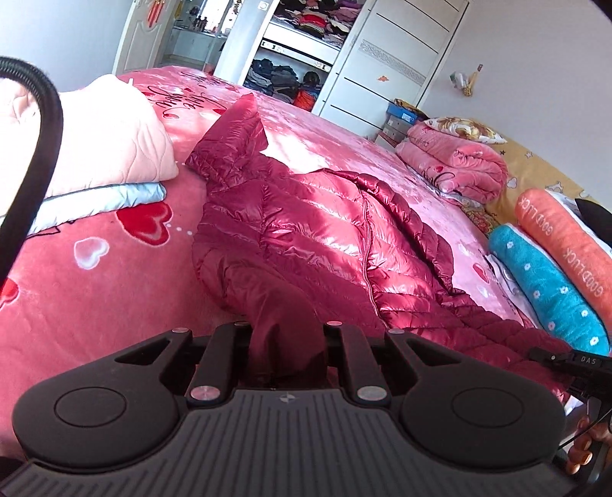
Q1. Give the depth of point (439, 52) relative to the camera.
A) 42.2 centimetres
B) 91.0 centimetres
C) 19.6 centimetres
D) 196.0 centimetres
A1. D)

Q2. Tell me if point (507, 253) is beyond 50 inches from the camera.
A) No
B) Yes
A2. A)

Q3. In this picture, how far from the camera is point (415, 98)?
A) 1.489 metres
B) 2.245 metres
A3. B)

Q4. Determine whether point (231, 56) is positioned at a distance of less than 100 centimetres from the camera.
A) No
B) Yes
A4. A)

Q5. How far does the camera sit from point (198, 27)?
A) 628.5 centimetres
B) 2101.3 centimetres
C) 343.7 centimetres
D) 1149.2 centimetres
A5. C)

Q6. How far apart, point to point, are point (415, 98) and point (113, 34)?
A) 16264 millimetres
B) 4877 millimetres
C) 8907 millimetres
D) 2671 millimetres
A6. D)

